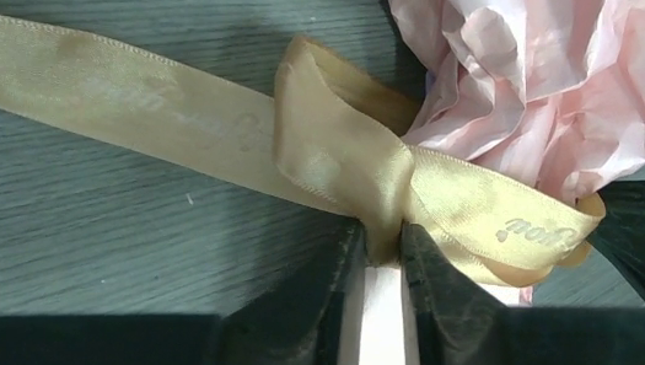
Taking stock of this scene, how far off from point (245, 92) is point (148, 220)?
49 mm

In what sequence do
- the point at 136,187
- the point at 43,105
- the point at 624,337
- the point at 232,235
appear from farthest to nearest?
the point at 232,235, the point at 136,187, the point at 43,105, the point at 624,337

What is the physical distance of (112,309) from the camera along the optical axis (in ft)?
0.548

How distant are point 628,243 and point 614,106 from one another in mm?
55

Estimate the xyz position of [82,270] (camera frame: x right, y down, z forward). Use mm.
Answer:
(-66, 25, 159)

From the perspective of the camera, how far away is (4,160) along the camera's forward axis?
13.9 centimetres

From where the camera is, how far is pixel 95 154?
0.149 meters

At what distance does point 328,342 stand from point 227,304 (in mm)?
121

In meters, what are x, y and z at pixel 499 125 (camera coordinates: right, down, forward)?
(0.055, -0.017, 0.158)

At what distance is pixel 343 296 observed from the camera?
0.309 ft

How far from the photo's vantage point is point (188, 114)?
0.146 meters

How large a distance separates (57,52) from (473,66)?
4.37 inches

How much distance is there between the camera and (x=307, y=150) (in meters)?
0.133

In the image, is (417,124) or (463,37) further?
(417,124)

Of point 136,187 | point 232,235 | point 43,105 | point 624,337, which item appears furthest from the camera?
point 232,235

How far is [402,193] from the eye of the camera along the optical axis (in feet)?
0.443

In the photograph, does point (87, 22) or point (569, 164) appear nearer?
point (87, 22)

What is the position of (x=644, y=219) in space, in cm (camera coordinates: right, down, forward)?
(11.6, 1.3, 17.8)

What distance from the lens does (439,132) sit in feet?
0.515

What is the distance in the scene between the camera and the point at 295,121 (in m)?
0.134

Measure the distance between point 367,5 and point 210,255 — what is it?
9.7cm

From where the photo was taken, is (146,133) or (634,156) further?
(634,156)

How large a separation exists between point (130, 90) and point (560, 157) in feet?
0.446
